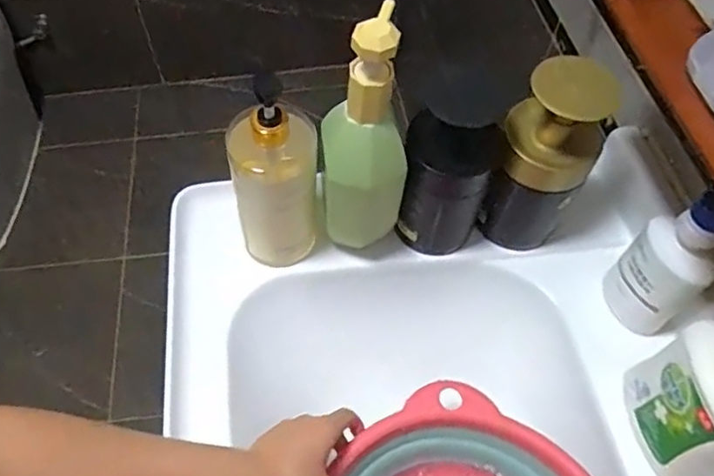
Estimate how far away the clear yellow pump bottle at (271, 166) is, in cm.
54.5
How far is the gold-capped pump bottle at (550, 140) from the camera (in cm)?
54.1
